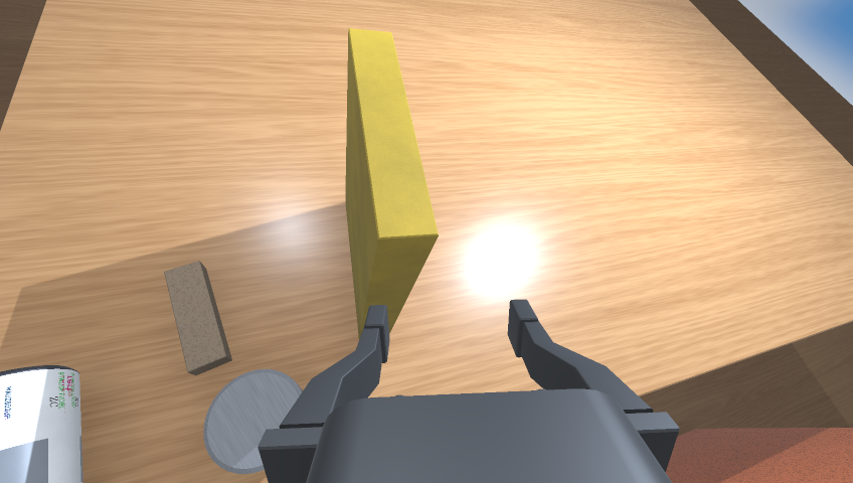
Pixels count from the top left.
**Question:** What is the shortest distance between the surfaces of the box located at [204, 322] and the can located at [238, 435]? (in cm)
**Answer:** ~2.5 cm

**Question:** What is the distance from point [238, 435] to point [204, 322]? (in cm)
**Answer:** ~11.6 cm

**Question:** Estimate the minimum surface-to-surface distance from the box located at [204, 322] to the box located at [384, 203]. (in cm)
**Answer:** ~13.0 cm

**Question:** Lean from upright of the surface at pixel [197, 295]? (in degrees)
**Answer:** ~90°

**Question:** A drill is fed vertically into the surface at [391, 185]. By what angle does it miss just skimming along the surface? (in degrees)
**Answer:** ~90°

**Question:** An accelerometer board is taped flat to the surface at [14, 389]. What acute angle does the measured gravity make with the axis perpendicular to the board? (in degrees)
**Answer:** ~32°

